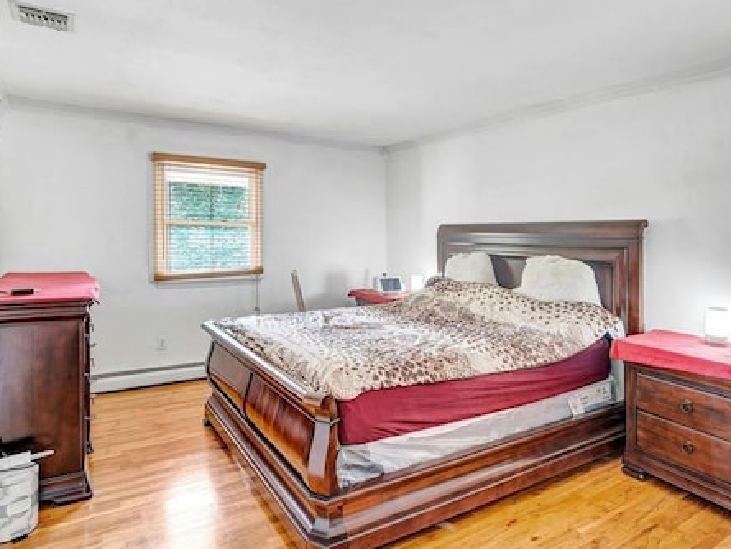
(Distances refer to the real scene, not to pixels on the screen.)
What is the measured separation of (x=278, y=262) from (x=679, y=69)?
407cm

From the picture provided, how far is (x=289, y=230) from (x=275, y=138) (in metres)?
0.98

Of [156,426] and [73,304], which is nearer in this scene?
[73,304]

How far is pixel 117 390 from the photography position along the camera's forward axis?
190 inches

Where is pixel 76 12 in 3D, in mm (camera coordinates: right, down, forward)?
(-1379, -1267, 2580)

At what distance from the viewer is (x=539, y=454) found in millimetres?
2841

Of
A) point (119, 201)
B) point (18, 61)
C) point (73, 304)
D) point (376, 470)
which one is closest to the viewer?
point (376, 470)

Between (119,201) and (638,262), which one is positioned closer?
(638,262)

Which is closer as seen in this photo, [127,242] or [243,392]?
[243,392]

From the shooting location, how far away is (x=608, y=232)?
3.47 meters

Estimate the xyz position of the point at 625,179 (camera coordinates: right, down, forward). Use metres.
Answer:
(1.84, -0.67, 3.41)

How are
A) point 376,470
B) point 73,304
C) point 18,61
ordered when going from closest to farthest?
point 376,470 < point 73,304 < point 18,61

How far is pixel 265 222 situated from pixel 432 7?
3522 mm

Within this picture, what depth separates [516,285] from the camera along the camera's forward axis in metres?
4.19

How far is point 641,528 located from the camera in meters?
2.40

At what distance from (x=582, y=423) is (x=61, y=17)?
3.58 metres

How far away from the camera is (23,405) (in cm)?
280

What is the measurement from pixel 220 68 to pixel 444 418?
8.32 feet

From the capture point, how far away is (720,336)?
2.70m

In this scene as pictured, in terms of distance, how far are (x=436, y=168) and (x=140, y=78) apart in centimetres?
286

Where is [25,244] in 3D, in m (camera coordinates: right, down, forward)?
(-2.76, -0.26, 4.53)

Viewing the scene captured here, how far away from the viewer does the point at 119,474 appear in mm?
3232

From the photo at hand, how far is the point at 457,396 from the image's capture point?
262 centimetres
